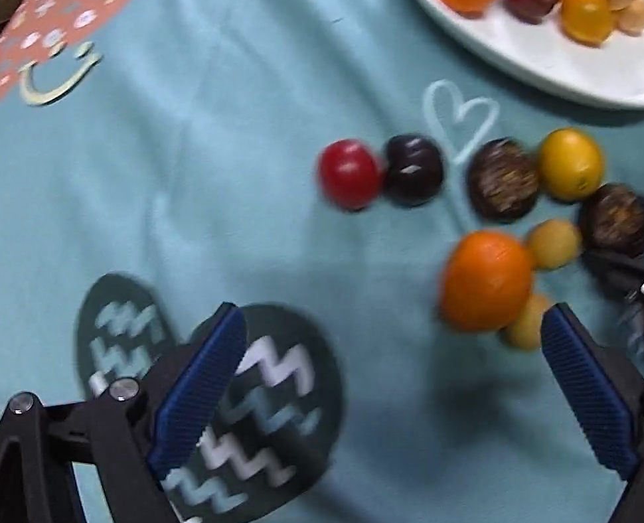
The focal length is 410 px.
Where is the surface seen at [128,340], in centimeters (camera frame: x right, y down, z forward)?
(-9.5, 4.1, 18.2)

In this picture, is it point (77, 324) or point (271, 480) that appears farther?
point (77, 324)

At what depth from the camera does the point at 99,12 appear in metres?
0.24

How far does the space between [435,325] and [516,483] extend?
90 mm

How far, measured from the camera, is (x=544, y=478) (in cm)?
15.5

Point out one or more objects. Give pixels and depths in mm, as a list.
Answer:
- cloth (159, 104): 215 mm

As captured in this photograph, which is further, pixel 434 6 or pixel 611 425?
pixel 434 6

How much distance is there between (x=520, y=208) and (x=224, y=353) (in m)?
0.15

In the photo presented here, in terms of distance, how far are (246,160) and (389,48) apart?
0.11m

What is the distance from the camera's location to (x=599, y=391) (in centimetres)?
7.4

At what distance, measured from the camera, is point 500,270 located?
0.490 ft

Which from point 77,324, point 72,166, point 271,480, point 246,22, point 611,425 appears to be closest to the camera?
point 611,425

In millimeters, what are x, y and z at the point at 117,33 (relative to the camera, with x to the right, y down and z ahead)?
(-155, -151, 232)

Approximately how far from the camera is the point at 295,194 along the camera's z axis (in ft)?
0.65

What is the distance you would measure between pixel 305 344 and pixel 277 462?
0.06m

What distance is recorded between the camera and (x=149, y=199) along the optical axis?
0.20 m

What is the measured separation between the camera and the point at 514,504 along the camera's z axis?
0.15 meters

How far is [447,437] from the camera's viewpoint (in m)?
0.17
